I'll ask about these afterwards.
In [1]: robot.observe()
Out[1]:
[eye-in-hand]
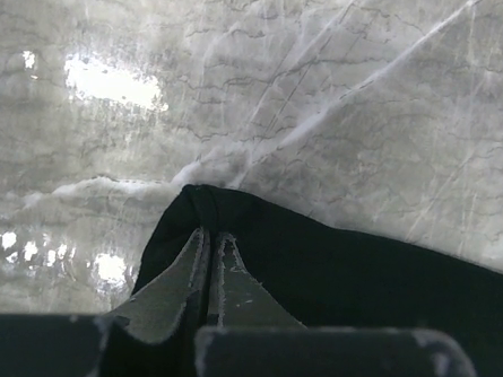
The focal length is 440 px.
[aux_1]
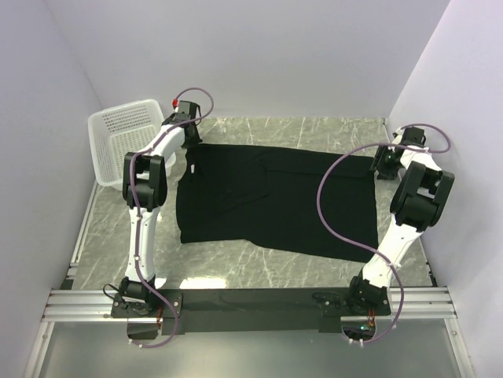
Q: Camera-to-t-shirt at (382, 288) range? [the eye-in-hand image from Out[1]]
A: Around 17.5 centimetres.
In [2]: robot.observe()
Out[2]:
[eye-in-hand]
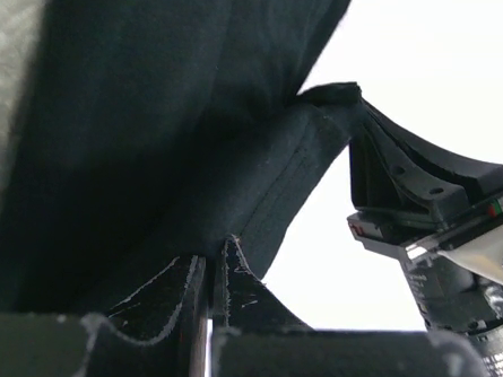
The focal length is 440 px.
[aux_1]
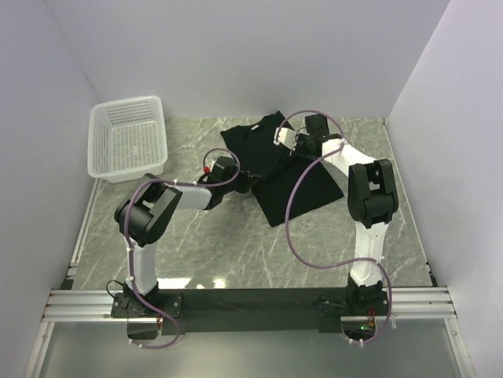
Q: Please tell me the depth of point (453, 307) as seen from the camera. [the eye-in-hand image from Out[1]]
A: Around 18.1 centimetres.
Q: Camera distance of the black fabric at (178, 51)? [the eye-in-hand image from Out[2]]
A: Around 16.2 centimetres.
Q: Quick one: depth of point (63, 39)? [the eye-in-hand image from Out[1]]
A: Around 14.2 centimetres.
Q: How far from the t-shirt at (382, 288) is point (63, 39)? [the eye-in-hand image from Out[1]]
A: Around 14.7 centimetres.
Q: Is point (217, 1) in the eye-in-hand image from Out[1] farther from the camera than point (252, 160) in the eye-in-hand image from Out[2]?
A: No.
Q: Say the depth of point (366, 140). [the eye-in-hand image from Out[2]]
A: Around 29.3 centimetres.
